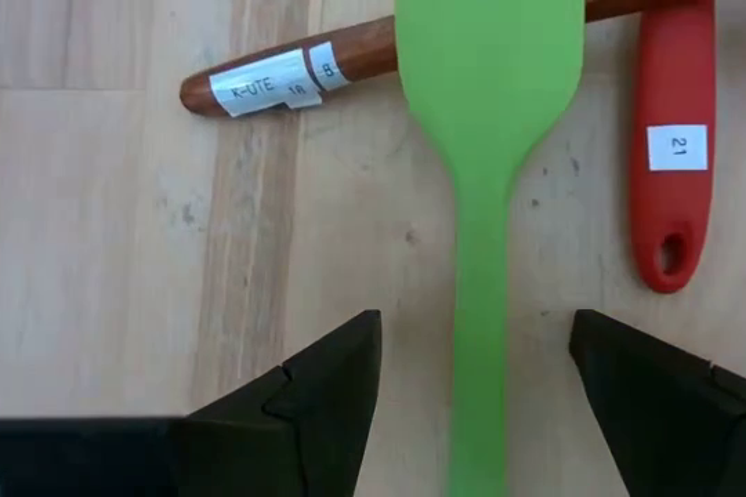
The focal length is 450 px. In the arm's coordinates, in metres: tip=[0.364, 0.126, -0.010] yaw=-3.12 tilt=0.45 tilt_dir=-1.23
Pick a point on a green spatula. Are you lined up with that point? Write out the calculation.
Green spatula: at (489, 50)
Where the gripper would land: (477, 326)
Offset right in the picture ≈ 0.004 m
Offset up in the picture ≈ 0.056 m
Picture right, in the arm's axes = (cos(yaw), sin(yaw)) = (cos(-3.12), sin(-3.12)) = (-1.000, -0.022)
Picture up, in the arm's axes = (-sin(yaw), cos(yaw)) = (0.022, -1.000)
Move = offset right * picture right + offset up * picture up = 0.004 * (-1.000, -0.022) + 0.056 * (0.022, -1.000) = (-0.003, -0.056) m
Goal = tip + move = (0.364, 0.126) + (-0.003, -0.056) = (0.361, 0.070) m
Length of the move = sqrt((-0.003)^2 + (-0.056)^2) = 0.056 m
Lined up (within 0.02 m)? 0.056 >= 0.02, so no
